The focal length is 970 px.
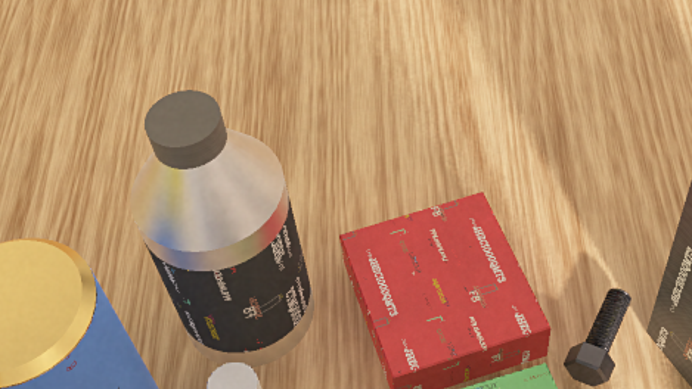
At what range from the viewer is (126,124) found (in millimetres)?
581

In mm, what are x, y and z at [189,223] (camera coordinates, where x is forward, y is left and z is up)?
(389, 63, -12)

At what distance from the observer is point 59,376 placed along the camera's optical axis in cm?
34.9

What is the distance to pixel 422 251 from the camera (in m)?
0.47

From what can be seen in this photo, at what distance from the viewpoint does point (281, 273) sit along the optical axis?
1.405ft

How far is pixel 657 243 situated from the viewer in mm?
489

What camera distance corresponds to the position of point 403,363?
43.1 centimetres

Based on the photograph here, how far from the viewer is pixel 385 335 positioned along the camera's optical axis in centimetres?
44.1

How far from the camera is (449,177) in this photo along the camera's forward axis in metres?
0.53

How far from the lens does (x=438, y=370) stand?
17.12 inches
